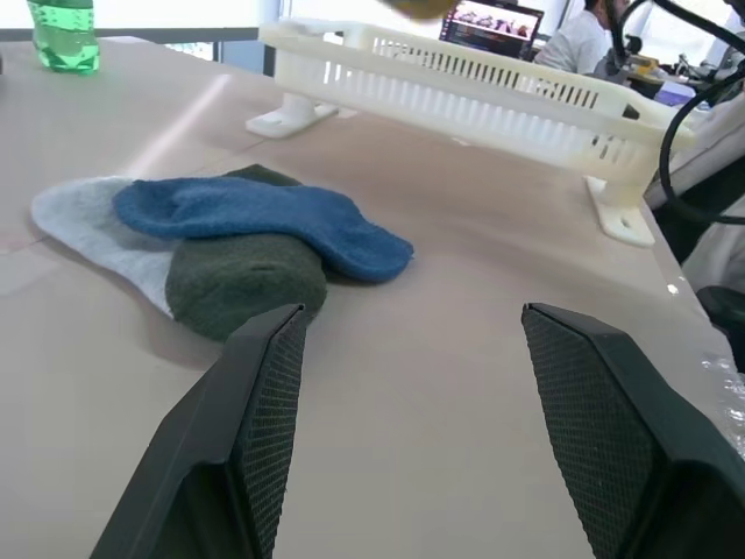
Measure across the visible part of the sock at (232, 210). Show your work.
True span ~ 17.5 cm
Edges: (126, 188), (413, 249)
Span in the image = sqrt((413 - 126)**2 + (249 - 188)**2) = 293 px
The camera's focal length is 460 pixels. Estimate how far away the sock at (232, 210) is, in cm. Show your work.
Depth = focal length * true span / span in the image = 460 * 17.5 / 293 = 27.5 cm
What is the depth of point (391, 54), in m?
0.579
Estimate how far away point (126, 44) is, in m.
0.705
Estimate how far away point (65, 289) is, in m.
0.221
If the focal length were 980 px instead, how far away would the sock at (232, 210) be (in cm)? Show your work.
Depth = focal length * true span / span in the image = 980 * 17.5 / 293 = 58.5 cm
